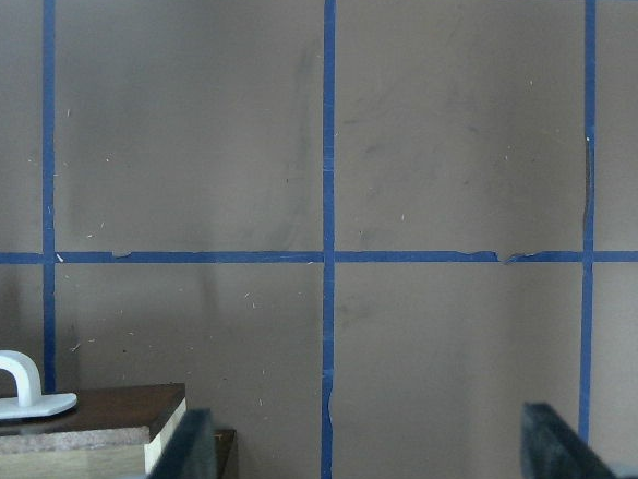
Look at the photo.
depth diff the surface at (482,130) - the surface at (72,414) (millimetres)	103
estimated 3D distance, the surface at (555,49) to the surface at (259,373) (millimetres)	395
depth to the surface at (626,183) (millimetres)	459
